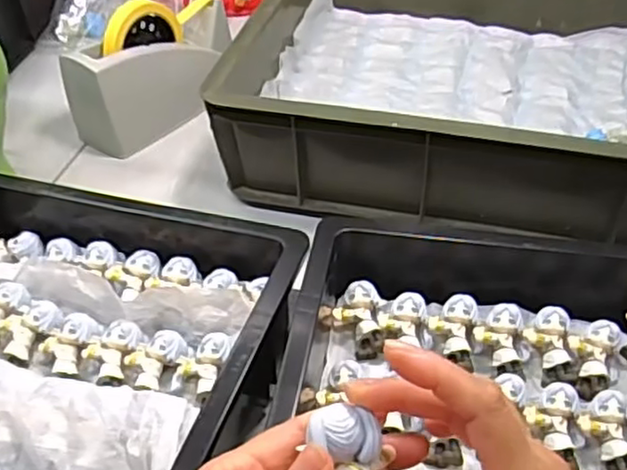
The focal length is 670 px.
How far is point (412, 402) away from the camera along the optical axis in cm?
25.7

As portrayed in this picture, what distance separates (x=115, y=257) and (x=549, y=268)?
0.35 m

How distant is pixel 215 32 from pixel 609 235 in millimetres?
487

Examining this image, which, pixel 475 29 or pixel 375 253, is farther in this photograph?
pixel 475 29

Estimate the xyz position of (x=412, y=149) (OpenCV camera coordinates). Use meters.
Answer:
(0.086, -0.071, 0.580)

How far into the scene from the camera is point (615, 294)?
1.738ft

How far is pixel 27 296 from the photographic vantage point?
52.5cm

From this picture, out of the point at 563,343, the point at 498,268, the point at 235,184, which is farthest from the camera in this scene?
the point at 235,184

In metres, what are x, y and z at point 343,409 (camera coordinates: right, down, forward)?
(0.012, 0.071, 0.264)

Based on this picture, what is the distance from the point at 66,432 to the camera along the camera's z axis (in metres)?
0.43

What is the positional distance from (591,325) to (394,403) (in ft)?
0.93

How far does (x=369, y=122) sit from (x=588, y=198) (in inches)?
7.99

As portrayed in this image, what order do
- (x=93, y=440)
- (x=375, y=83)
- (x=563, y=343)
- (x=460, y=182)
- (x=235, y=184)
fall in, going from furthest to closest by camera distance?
(x=375, y=83) > (x=235, y=184) > (x=460, y=182) > (x=563, y=343) > (x=93, y=440)

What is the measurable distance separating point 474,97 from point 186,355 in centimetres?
43.9

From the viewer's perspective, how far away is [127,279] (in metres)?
0.53

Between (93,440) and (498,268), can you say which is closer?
(93,440)

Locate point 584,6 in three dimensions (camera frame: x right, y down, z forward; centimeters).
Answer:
(32.5, -26.9, 81.2)

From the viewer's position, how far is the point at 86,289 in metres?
0.51

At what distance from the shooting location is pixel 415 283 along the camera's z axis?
1.787ft

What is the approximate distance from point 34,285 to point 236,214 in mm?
213

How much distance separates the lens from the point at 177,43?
768mm

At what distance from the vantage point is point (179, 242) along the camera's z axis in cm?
56.5

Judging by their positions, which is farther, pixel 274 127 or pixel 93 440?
pixel 274 127
